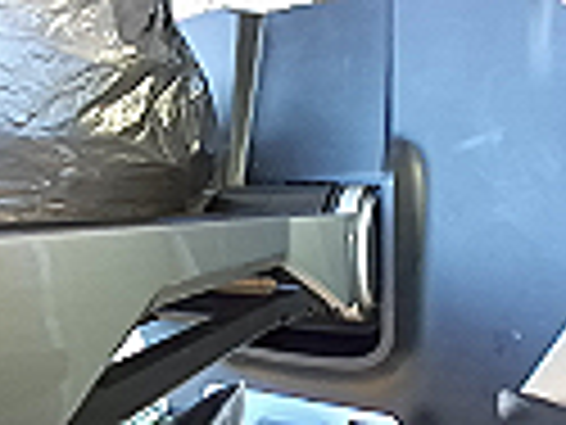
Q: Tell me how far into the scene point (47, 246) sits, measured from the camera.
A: 14.2 centimeters.
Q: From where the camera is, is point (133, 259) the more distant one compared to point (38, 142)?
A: No.
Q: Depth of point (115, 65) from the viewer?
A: 25.8 centimeters.
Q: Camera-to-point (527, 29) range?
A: 35.8 centimeters.
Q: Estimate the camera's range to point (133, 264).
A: 16.4 centimeters.
